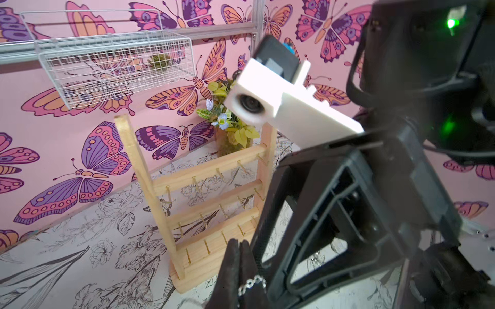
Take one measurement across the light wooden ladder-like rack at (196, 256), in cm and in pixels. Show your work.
Actual size ≈ 21.9 cm
Opposite edges: (148, 205), (272, 160)
Apparent size = √((272 − 148)² + (205 − 160)²) = 132 px
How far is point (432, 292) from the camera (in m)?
0.337
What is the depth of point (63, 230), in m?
0.471
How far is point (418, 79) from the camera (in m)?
0.117
